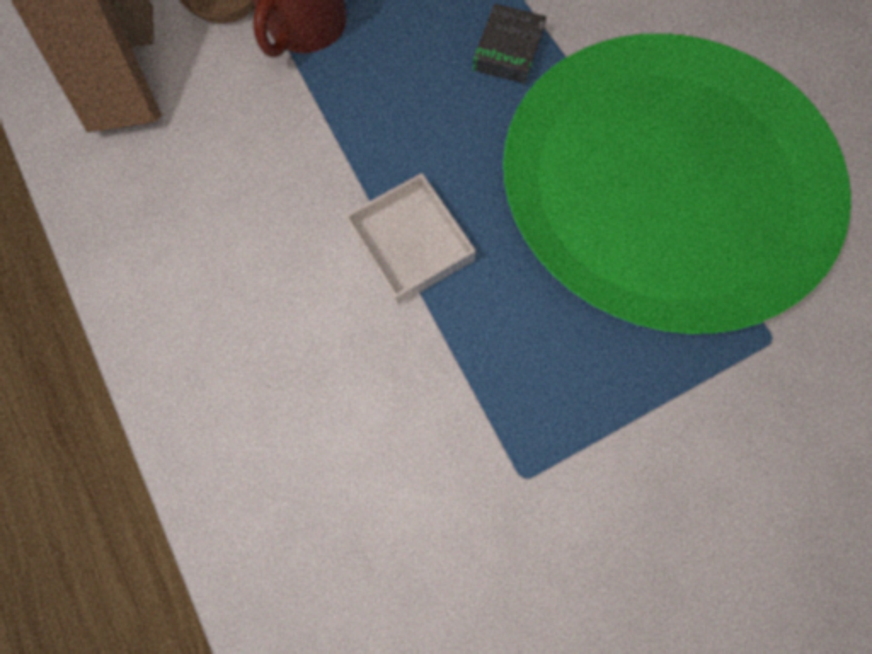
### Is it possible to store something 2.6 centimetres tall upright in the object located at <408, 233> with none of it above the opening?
no

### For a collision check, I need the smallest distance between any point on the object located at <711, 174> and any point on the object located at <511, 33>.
1.3 centimetres

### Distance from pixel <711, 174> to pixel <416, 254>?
22.9 centimetres

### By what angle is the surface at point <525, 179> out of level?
26 deg

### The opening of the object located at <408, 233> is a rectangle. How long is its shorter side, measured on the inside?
6.1 centimetres

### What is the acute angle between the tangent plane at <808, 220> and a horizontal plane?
25 deg

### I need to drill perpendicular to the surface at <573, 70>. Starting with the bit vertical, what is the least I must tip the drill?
29 deg

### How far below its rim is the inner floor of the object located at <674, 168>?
1.4 centimetres

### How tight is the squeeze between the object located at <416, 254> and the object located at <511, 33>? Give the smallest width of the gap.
11.3 centimetres

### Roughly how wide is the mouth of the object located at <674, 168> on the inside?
24.3 centimetres

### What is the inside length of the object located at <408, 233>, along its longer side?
6.9 centimetres

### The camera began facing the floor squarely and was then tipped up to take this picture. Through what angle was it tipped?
15 deg

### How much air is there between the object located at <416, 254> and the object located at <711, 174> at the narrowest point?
3.5 centimetres

